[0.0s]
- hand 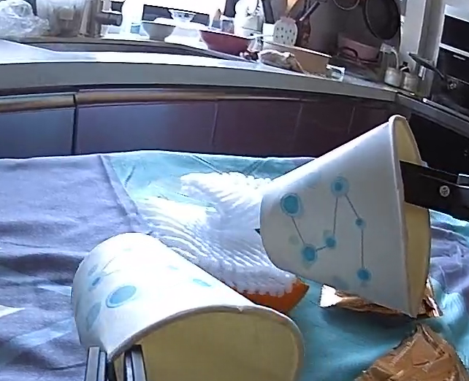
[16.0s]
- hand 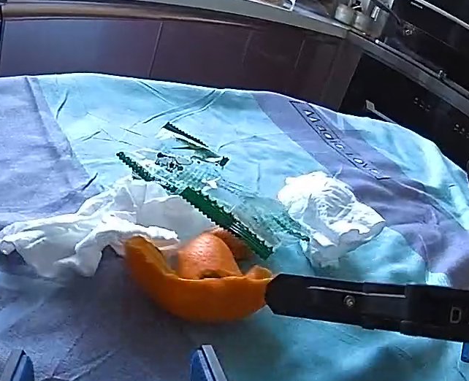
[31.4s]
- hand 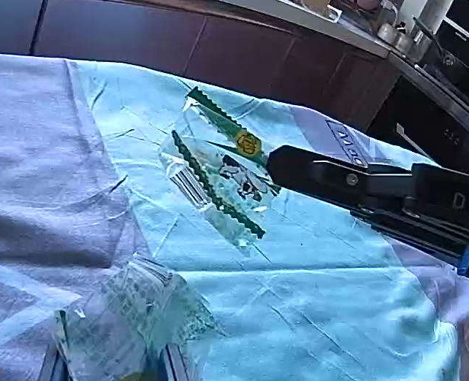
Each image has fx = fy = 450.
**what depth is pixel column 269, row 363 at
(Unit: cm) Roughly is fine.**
22

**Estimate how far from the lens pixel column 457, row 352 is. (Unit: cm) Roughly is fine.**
32

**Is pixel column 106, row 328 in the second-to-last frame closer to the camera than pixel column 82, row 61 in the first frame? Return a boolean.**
True

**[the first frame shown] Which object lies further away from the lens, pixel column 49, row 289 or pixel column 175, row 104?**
pixel column 175, row 104

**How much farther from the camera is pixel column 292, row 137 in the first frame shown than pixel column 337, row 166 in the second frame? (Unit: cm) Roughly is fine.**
74

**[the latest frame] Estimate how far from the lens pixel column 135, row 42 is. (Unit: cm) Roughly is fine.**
71

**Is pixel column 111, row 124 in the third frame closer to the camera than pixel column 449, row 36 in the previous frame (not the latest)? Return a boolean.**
True

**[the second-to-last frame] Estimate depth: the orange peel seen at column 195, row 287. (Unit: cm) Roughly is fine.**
20

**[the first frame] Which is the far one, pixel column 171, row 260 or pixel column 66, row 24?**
pixel column 66, row 24

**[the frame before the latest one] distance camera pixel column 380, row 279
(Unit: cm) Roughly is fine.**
31

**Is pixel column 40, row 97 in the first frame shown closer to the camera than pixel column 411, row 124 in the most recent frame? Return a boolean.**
True

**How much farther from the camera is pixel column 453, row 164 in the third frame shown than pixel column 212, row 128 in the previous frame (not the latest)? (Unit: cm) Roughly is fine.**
109

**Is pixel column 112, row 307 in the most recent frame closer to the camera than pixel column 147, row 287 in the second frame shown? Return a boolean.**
True

